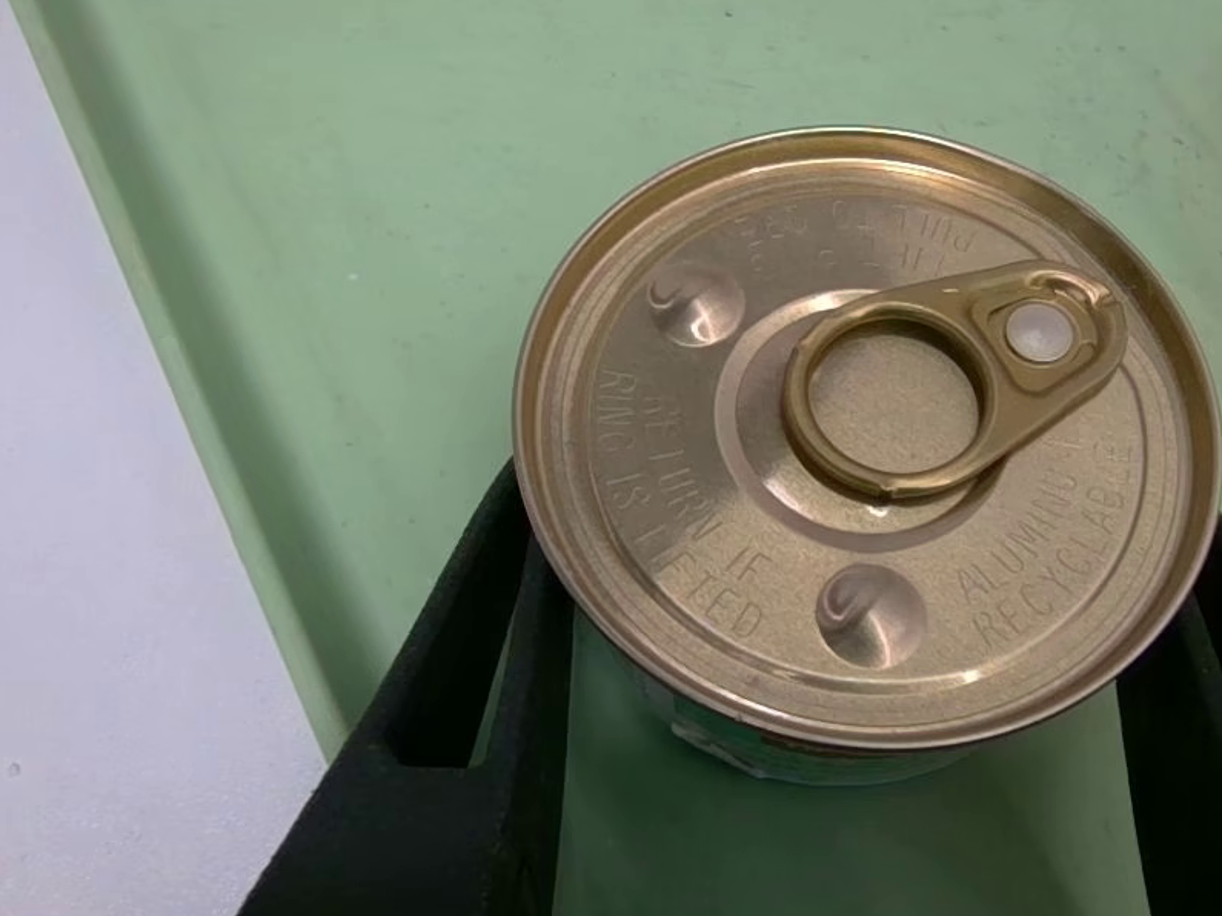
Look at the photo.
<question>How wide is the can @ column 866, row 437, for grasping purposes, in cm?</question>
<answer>6.7 centimetres.</answer>
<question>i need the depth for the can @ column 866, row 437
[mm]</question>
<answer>94 millimetres.</answer>
